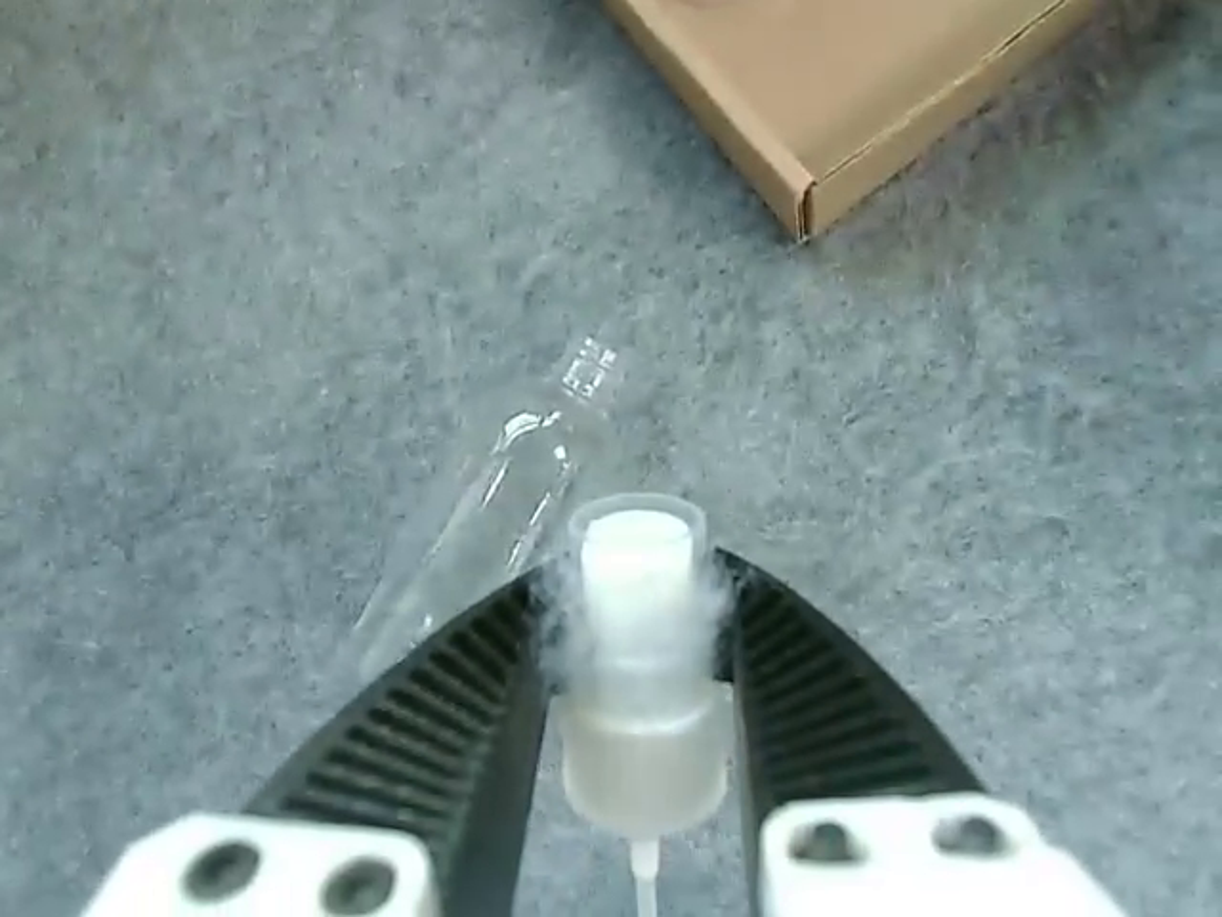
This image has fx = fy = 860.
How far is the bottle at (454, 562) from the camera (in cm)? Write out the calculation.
Real size ≈ 12.7 cm
Edges: (370, 678), (611, 350)
Size in the image = √((611 − 370)² + (678 − 350)²) = 407 px
Depth = focal length × real size ÷ size in the image = 860 × 12.7 ÷ 407 = 26.8 cm
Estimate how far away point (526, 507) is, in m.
0.262
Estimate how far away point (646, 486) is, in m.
0.255
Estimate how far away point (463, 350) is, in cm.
26.8
